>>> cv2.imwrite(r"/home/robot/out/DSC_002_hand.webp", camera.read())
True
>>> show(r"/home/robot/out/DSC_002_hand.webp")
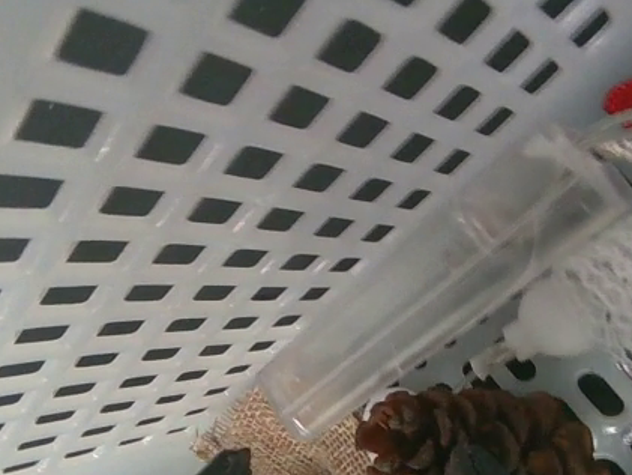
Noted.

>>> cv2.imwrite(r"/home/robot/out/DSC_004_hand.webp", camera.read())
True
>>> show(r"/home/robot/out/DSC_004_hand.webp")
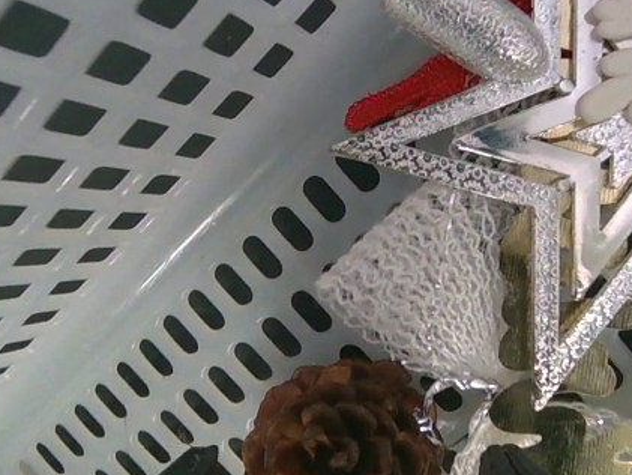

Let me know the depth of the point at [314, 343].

129mm

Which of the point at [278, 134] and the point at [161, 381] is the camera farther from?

The point at [161, 381]

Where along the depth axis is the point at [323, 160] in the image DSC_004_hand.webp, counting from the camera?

120mm

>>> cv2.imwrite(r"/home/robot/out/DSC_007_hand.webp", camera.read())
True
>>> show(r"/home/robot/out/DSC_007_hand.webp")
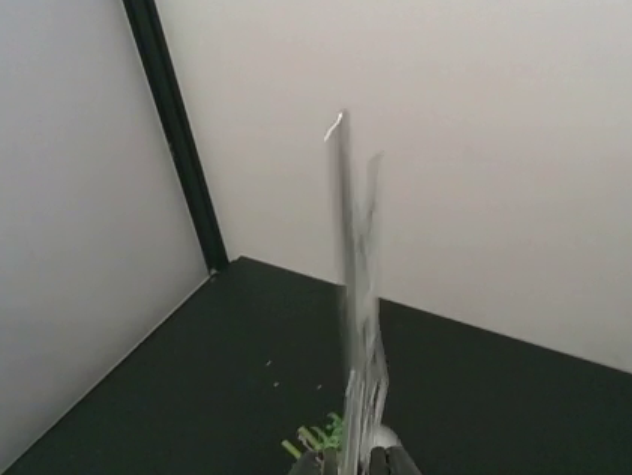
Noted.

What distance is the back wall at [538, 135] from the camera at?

607mm

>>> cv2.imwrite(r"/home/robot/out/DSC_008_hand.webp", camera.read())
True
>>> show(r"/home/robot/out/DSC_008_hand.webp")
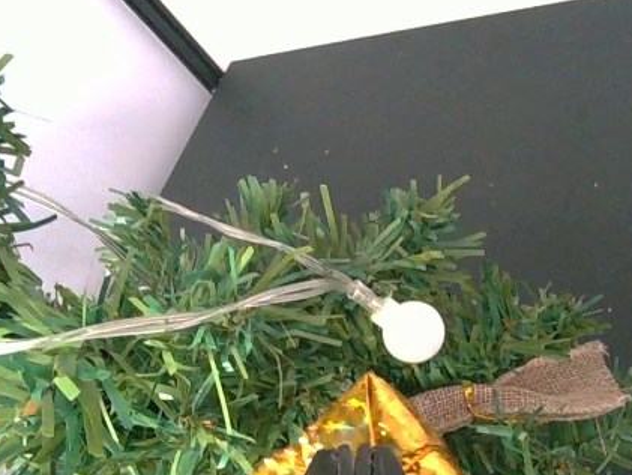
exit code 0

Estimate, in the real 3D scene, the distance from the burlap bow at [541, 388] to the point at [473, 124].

442mm

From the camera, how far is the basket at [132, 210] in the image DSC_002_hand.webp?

80mm

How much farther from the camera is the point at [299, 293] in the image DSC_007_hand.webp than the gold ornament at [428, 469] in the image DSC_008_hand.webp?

815mm

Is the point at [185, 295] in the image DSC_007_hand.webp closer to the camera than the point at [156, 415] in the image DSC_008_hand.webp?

No

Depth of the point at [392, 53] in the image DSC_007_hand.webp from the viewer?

643mm

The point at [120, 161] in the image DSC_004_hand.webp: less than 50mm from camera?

No

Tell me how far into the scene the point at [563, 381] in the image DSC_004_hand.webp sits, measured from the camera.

102mm

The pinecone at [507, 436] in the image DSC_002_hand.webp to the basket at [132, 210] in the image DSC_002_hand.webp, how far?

70mm

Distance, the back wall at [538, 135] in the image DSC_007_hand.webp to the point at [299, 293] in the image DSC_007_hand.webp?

441mm

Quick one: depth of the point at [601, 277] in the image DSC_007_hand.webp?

660mm

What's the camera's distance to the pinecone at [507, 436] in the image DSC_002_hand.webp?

96mm

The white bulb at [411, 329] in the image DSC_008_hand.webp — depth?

141mm

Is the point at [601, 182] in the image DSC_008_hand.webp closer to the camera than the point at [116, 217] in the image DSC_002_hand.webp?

No

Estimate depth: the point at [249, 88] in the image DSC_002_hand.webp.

71mm

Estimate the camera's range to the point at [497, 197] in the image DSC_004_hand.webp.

100mm

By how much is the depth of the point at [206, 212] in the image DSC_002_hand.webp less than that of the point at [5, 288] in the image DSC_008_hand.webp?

26mm

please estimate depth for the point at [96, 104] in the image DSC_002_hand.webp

63mm

